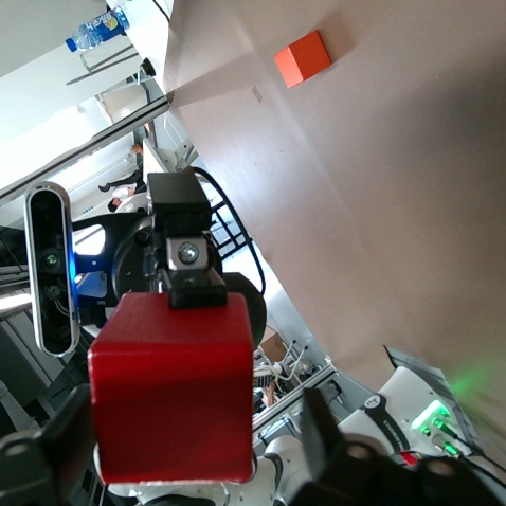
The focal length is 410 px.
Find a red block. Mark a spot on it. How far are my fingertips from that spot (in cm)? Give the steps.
Where the fingertips would meet: at (203, 402), depth ≈ 16.4 cm
Red block: at (169, 371), depth ≈ 12.5 cm
Forward = object depth - fingertip depth = 12.5 - 16.4 = -3.9 cm
Right of the fingertips ≈ -0.8 cm
Down from the fingertips ≈ -2.4 cm
Distance = sqrt(forward^2 + right^2 + down^2) = sqrt((-3.9)^2 + (-0.8)^2 + (-2.4)^2) = 4.6 cm
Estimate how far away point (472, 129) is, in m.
0.417
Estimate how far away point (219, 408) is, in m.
0.129
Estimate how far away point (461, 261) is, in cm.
55.0
